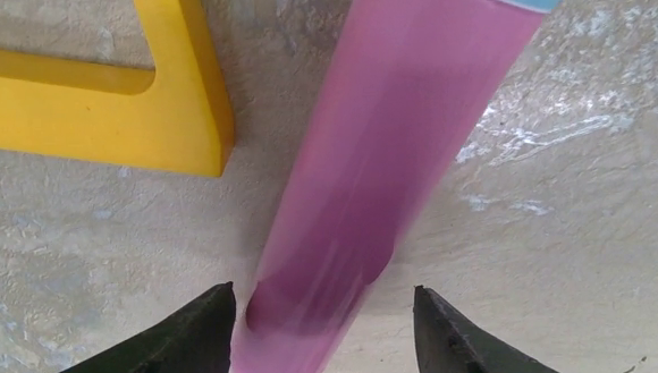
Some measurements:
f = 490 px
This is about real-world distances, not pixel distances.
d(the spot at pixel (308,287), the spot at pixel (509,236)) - 0.070 metres
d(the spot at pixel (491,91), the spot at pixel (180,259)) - 0.114 metres
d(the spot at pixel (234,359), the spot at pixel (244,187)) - 0.055 metres
